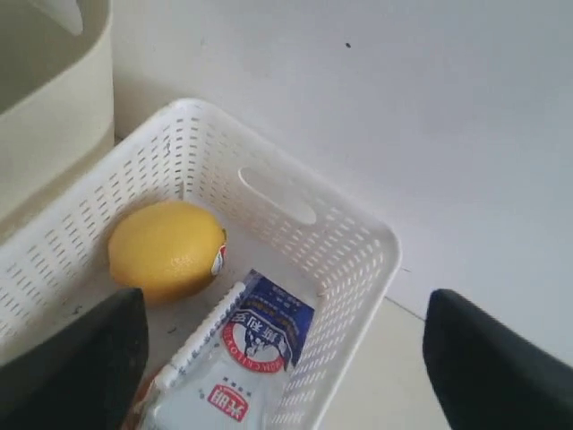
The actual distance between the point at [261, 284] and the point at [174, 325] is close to 6 centimetres.
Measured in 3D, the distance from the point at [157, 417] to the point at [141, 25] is 18 centimetres.
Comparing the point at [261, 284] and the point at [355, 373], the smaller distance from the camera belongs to the point at [261, 284].
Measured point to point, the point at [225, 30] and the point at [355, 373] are 21 centimetres apart.
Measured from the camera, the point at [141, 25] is 22 centimetres away.
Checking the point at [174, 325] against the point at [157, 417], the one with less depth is the point at [157, 417].
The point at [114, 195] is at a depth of 23 centimetres.
